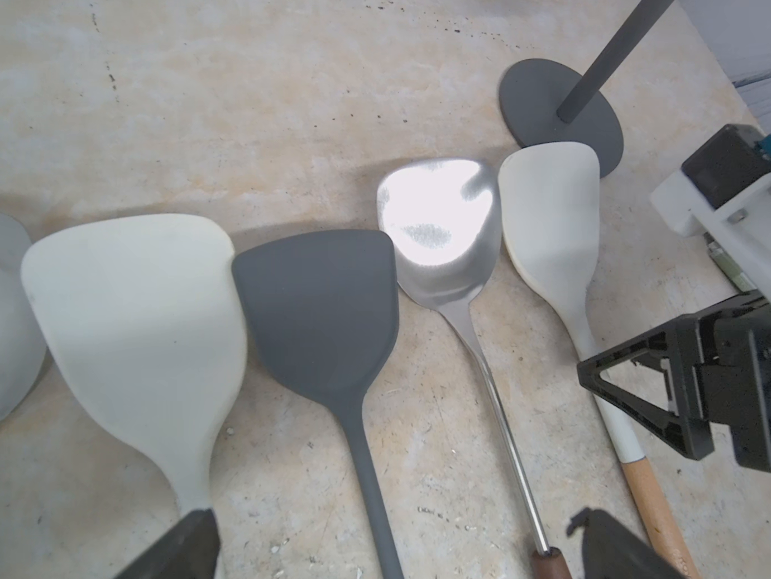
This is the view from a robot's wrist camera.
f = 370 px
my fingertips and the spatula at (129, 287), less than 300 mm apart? yes
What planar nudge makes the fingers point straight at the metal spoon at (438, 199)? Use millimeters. 35 mm right and 36 mm up.
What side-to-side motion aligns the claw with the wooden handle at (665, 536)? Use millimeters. From here, 184 mm right.
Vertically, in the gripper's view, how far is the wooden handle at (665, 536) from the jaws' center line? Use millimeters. Shift 148 mm down to line up.
